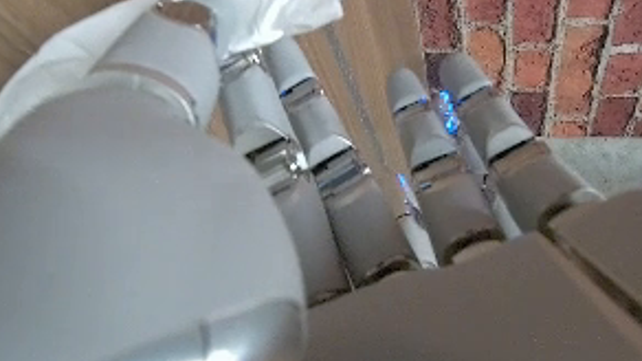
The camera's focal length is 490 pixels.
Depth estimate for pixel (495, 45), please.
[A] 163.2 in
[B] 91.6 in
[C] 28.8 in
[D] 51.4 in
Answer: [C] 28.8 in
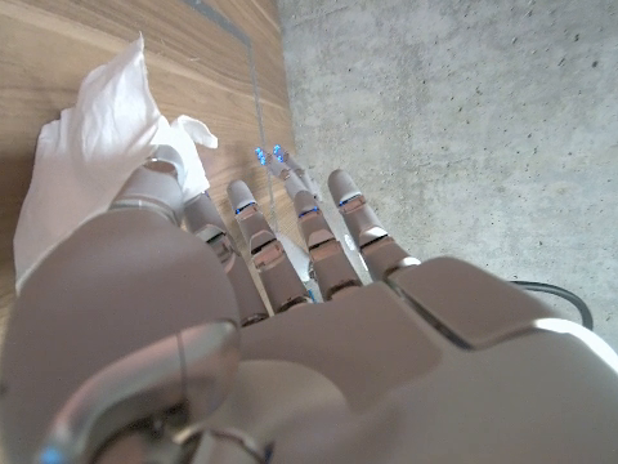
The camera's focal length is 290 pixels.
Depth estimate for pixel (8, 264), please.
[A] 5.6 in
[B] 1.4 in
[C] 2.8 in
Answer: [A] 5.6 in
